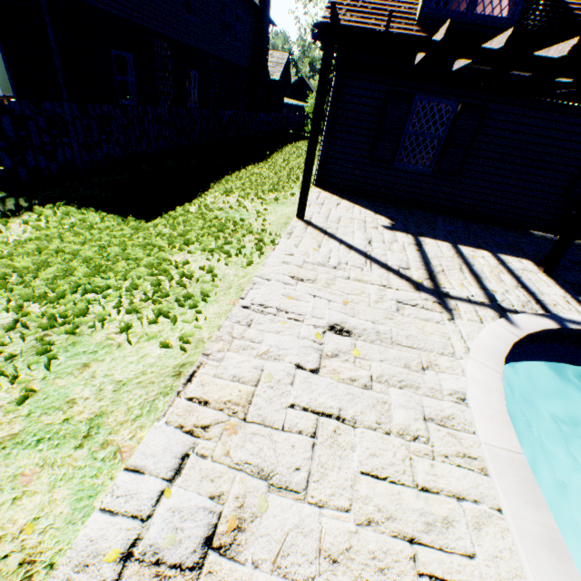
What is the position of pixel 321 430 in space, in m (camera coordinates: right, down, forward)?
(0.23, 1.03, 2.14)

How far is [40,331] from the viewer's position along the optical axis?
2.60 metres

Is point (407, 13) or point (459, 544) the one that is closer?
point (459, 544)

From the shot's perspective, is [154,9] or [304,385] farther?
[154,9]

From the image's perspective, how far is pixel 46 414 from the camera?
6.58 ft

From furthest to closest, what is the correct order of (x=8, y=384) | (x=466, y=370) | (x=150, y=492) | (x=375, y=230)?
1. (x=375, y=230)
2. (x=466, y=370)
3. (x=8, y=384)
4. (x=150, y=492)

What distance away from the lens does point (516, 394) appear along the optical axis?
471 cm

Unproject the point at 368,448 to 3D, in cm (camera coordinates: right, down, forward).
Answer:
(56, 113, 208)

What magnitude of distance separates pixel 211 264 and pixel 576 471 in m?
6.93

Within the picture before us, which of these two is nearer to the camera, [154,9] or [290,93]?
[154,9]

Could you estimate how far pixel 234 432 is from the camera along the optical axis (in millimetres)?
2029

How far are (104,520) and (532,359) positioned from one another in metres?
5.30

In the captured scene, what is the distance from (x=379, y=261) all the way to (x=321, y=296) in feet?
5.42

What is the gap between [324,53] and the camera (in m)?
4.53

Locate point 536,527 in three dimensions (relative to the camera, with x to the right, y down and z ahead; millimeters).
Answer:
(1499, 1449, 1773)

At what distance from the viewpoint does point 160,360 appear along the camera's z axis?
2.53 metres

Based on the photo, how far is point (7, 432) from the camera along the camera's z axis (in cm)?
187

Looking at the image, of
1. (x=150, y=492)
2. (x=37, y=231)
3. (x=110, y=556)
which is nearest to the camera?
(x=110, y=556)

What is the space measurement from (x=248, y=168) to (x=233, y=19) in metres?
15.0

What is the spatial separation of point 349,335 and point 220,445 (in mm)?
1697

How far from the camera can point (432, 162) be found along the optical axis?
7.76 metres

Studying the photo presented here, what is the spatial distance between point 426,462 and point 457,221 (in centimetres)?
723

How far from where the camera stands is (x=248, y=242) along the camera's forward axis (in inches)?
189
